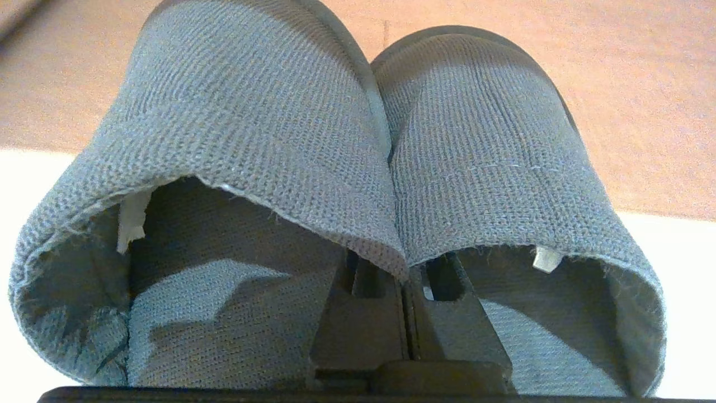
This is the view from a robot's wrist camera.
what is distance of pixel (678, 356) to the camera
21.3 cm
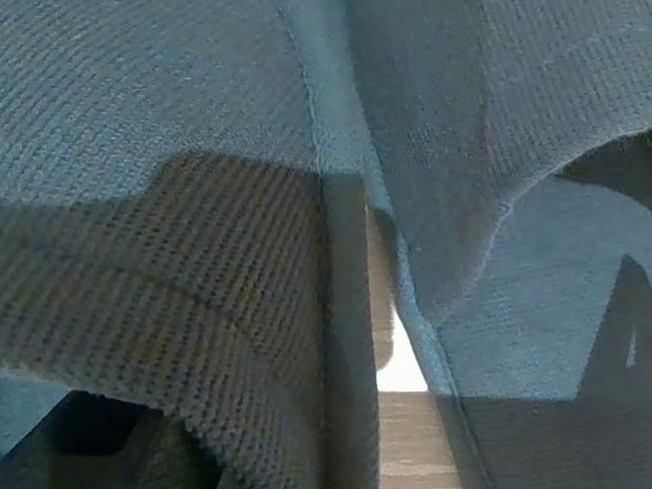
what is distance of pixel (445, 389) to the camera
19.8 cm
